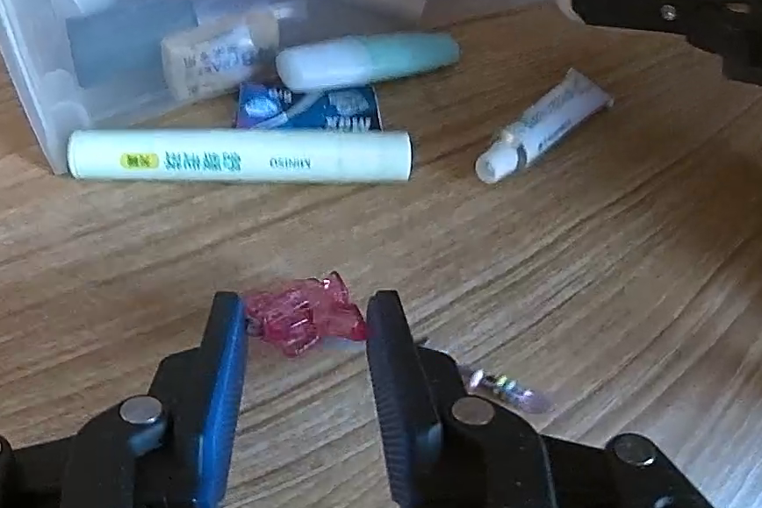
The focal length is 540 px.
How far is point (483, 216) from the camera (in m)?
0.17
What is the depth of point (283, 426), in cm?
12.3
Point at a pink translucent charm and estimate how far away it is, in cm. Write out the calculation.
Position in the image: (306, 312)
Endpoints: (296, 281), (312, 347)
Size in the image = sqrt((312 - 296)**2 + (347 - 281)**2) = 68 px
True size ~ 1.8 cm
Depth = focal length * true size / size in the image = 540 * 1.8 / 68 = 14.3 cm
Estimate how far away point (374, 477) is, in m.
0.12
